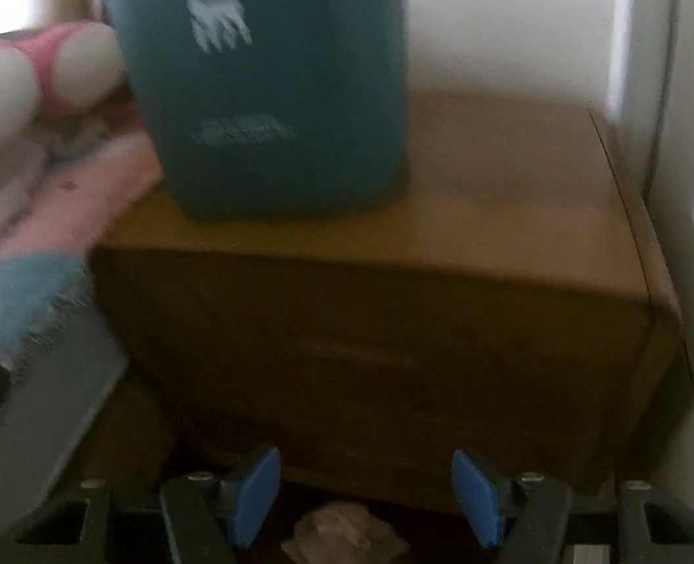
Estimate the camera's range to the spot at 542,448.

418mm

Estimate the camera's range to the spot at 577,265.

305mm

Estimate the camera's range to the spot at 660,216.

476mm

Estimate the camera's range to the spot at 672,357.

301mm

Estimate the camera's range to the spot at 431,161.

434mm

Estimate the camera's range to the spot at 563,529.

68mm

